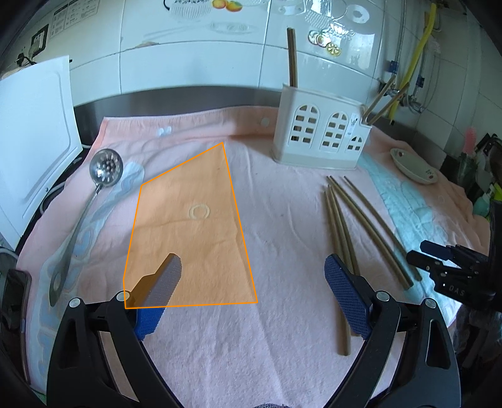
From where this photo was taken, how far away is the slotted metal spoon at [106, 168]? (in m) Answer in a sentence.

Seen from the camera, the slotted metal spoon at [106, 168] lies at a depth of 0.240 meters.

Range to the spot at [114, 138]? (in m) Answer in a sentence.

Along the camera's viewing axis, the spot at [114, 138] is 0.338 meters out.

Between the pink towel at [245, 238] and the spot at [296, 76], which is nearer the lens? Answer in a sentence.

The nearer to the camera, of the spot at [296, 76] and the pink towel at [245, 238], is the pink towel at [245, 238].

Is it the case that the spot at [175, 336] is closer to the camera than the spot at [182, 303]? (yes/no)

yes

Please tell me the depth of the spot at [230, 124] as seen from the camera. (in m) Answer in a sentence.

Relative to the camera, the spot at [230, 124] sits at a depth of 0.385 meters.

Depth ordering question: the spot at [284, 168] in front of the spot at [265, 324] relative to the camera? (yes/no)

no

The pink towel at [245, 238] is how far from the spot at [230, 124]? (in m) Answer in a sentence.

The distance from the spot at [230, 124] to the pink towel at [245, 238] is 0.271 meters.

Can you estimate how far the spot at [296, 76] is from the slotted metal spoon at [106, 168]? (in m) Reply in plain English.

Straight-line distance, the slotted metal spoon at [106, 168] to the spot at [296, 76]: 0.330 meters.

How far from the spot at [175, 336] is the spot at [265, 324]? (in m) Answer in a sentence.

The distance separating the spot at [265, 324] and the spot at [175, 336] is roughly 0.078 meters.

